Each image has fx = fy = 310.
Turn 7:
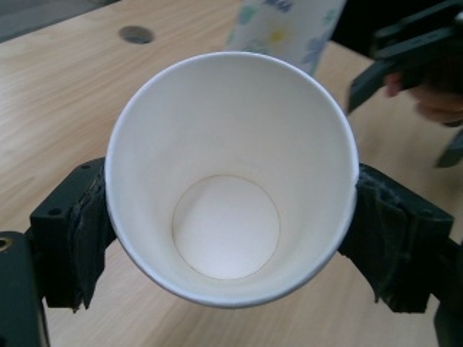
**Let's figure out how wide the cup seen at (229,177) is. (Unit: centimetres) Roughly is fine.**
About 7cm

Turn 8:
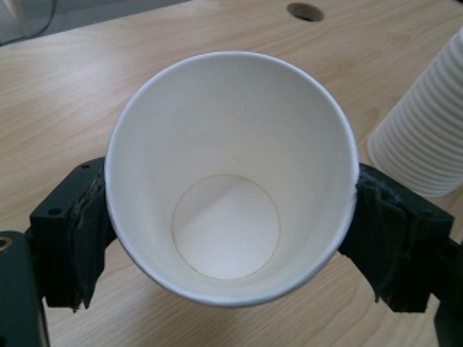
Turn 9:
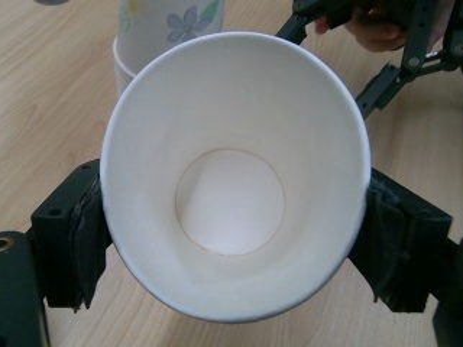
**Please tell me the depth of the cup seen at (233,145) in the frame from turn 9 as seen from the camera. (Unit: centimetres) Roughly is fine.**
About 13cm

